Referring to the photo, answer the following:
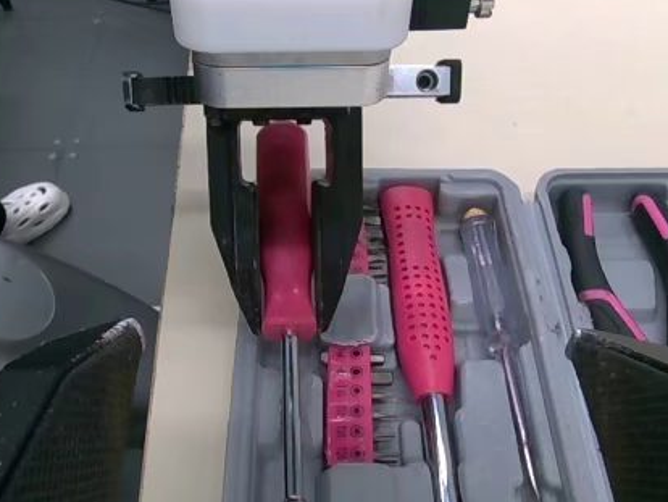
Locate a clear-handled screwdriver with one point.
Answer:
(497, 344)

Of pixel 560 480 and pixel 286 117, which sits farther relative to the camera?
pixel 560 480

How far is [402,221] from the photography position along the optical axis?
268 millimetres

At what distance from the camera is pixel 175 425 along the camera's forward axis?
231 millimetres

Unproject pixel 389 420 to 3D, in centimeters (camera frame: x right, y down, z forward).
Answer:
(2.0, 6.0, 22.0)

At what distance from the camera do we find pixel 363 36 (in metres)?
0.12

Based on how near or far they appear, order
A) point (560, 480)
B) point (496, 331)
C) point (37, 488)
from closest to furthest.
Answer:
point (37, 488)
point (560, 480)
point (496, 331)

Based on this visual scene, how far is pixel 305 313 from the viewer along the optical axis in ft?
0.68

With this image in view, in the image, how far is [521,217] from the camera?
268mm

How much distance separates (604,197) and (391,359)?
130mm

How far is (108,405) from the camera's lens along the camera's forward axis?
0.272ft

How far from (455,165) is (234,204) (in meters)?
0.16

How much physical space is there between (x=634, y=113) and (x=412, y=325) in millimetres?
198

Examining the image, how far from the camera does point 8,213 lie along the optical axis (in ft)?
3.53

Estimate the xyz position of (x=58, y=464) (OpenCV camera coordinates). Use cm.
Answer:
(-3.0, 2.3, 6.5)

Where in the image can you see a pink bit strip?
[350,401]

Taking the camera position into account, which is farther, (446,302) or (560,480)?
(446,302)

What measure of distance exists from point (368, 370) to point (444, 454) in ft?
0.13

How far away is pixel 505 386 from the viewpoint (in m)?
0.22
